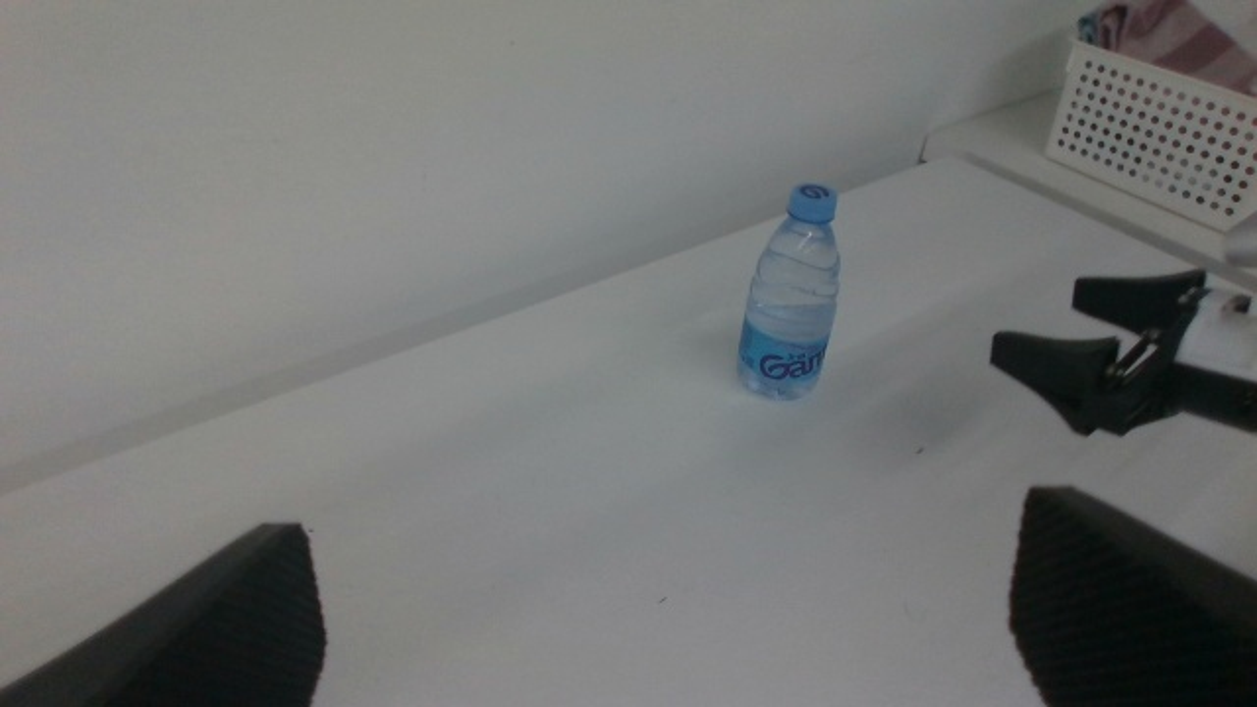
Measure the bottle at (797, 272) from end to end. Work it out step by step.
Real span ≈ 15.6 cm
Opposite edges: (772, 398), (815, 186)
Span in the image = √((815 − 772)² + (398 − 186)²) = 216 px
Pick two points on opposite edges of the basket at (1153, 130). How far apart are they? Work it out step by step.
Real span ≈ 12.9 cm
Opposite edges: (1142, 197), (1181, 75)
Span in the image = √((1181 − 1142)² + (197 − 75)²) = 128 px
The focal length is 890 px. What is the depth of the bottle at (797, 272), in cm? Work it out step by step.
Distance from the camera = focal length × real span ÷ span in the image = 890 × 15.6 ÷ 216 = 64.3 cm
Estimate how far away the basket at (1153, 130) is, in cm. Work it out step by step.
Distance from the camera = focal length × real span ÷ span in the image = 890 × 12.9 ÷ 128 = 89.7 cm
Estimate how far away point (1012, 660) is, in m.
0.49
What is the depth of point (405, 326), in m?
0.76
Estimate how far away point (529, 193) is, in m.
0.76
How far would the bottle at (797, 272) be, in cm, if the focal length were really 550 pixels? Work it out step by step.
Distance from the camera = focal length × real span ÷ span in the image = 550 × 15.6 ÷ 216 = 39.7 cm
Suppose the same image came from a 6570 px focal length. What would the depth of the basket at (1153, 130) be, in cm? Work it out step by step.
Distance from the camera = focal length × real span ÷ span in the image = 6570 × 12.9 ÷ 128 = 662.1 cm
